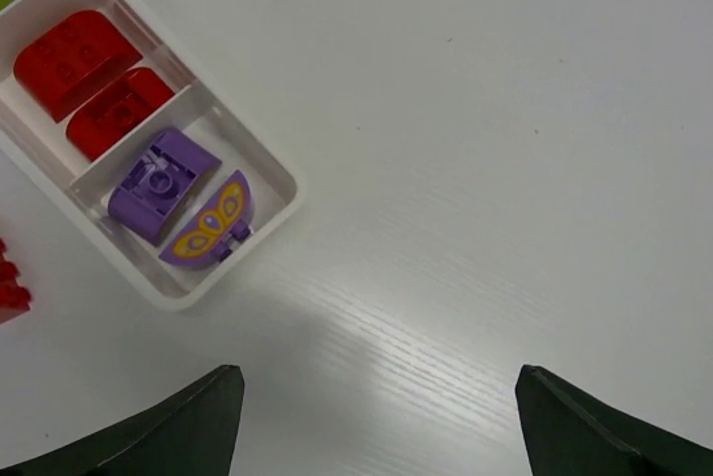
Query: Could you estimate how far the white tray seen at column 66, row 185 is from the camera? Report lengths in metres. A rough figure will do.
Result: 0.27 metres.
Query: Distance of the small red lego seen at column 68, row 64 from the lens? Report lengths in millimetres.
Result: 282 millimetres.
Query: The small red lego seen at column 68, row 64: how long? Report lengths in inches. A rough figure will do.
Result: 2 inches.
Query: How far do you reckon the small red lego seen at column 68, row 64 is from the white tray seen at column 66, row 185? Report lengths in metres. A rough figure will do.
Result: 0.07 metres.
